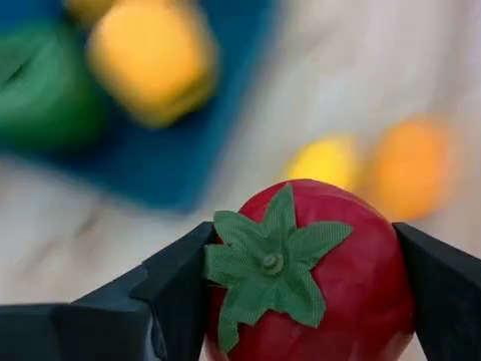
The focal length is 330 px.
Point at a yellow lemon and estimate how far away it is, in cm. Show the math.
Position in the image: (326, 163)
Endpoints: (298, 153), (360, 165)
Size in the image = √((360 - 298)² + (165 - 153)²) = 63 px
Real size ≈ 4.5 cm
Distance from the camera = focal length · real size / size in the image = 330 · 4.5 / 63 = 23.6 cm
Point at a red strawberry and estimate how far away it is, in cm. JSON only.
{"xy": [313, 301], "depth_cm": 7.3}
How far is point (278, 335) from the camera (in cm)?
7.4
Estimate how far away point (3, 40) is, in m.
0.196
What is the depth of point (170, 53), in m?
0.214
